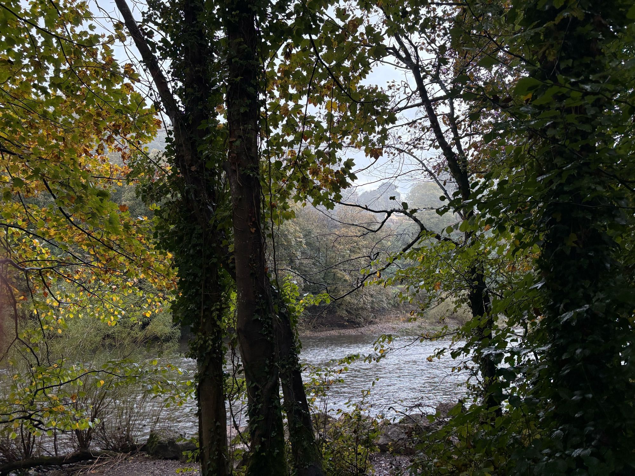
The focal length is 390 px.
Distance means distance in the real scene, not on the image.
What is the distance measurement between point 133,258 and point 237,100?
370 centimetres

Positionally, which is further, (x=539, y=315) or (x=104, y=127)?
(x=104, y=127)

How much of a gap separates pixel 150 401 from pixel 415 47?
8.40 metres

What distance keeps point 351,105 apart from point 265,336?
2.07 metres

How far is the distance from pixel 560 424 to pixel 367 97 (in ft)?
8.87

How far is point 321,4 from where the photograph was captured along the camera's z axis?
3.24m

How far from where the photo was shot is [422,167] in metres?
6.29

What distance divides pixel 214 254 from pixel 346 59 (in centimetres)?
204

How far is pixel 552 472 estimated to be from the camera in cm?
159

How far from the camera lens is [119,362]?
14.3 ft

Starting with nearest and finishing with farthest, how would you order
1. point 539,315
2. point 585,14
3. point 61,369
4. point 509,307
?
point 585,14
point 509,307
point 539,315
point 61,369

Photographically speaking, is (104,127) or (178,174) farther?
(104,127)

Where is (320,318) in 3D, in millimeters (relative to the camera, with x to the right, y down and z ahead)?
(151, 4518, 22062)

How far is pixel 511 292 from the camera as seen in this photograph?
92.0 inches

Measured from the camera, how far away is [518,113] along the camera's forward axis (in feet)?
5.65

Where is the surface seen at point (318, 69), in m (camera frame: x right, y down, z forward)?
(0.01, -1.54, 3.60)

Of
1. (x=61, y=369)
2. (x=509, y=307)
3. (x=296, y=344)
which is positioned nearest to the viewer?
(x=509, y=307)

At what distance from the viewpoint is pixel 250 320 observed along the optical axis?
2.94 meters

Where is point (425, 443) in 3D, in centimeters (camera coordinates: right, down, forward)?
(69, 131, 251)

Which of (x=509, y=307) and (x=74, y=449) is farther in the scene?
(x=74, y=449)

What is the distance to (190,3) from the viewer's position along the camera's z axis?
12.0ft

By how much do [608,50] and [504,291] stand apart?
8.74 feet

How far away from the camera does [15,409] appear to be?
16.2 ft
